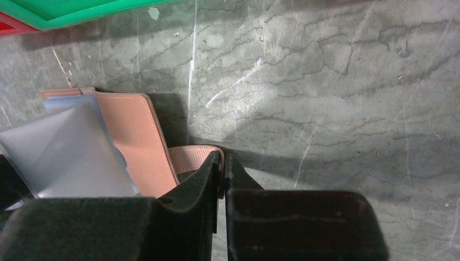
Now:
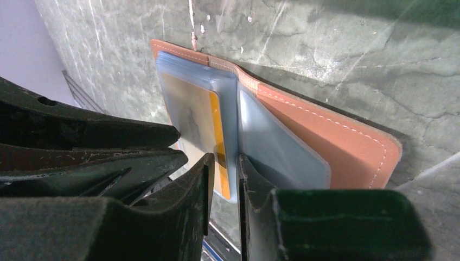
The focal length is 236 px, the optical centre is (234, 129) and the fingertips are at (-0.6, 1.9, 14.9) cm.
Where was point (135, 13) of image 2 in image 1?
[26, 79]
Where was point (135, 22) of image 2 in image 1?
[29, 85]
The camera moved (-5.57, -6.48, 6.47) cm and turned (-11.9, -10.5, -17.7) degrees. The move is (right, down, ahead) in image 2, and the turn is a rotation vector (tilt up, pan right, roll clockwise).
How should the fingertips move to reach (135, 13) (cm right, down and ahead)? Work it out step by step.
In image 1: (26, 79)
Lens distortion: small
With the camera's turn undone = (26, 79) rotated by (11.9, 10.5, 17.7) degrees = (108, -19)
Disparity in y = -19 − 13 = -32 px
Pixels from centre = -19 − 129 = -148 px
Depth = (focal length × move down − pixels from centre × move ahead) ÷ disparity = (236 × (-6.48) − (-148) × 6.47) ÷ (-32) = (-1529.28 − (-957.56)) ÷ (-32) = -571.72 ÷ (-32) = 17.9 cm
Right of the camera = (x − centre x) × depth ÷ focal length = (135 − 234) × 17.9 ÷ 236 = -7.5 cm
Down from the camera = (y − centre y) × depth ÷ focal length = (13 − 129) × 17.9 ÷ 236 = -8.8 cm
From the fingertips = (right, down, depth) − fingertips = (-7.5, -8.8, 17.9) − (-0.6, 1.9, 14.9) = (-6.9, -10.7, 3.0) cm
Between the fingers? no
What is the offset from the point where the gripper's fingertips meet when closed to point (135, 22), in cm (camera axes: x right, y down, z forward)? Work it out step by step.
In image 1: (29, 85)
Lens distortion: small
With the camera's turn undone = (29, 85) rotated by (11.9, 10.5, 17.7) degrees = (110, -12)
Disparity in y = -12 − 22 = -34 px
Pixels from centre = -12 − 129 = -141 px
Depth = (focal length × move down − pixels from centre × move ahead) ÷ disparity = (236 × (-6.48) − (-141) × 6.47) ÷ (-34) = (-1529.28 − (-912.27)) ÷ (-34) = -617.01 ÷ (-34) = 18.1 cm
Right of the camera = (x − centre x) × depth ÷ focal length = (135 − 234) × 18.1 ÷ 236 = -7.6 cm
Down from the camera = (y − centre y) × depth ÷ focal length = (22 − 129) × 18.1 ÷ 236 = -8.2 cm
From the fingertips = (right, down, depth) − fingertips = (-7.6, -8.2, 18.1) − (-0.6, 1.9, 14.9) = (-7.0, -10.1, 3.2) cm
Between the fingers? no
